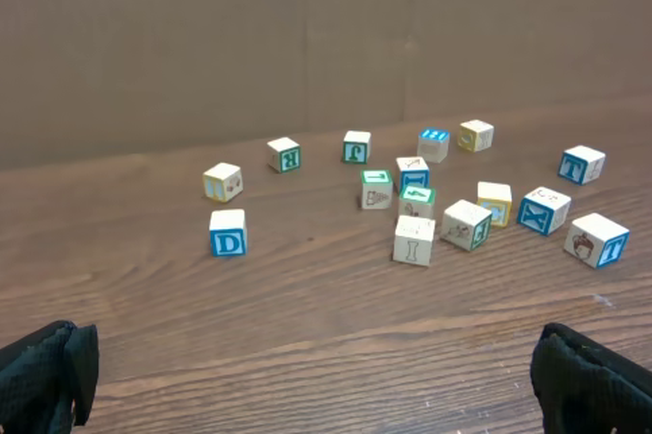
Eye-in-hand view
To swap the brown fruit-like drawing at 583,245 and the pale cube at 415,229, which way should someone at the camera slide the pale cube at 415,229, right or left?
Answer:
right
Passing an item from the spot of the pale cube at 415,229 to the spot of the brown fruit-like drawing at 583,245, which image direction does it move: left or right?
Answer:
right
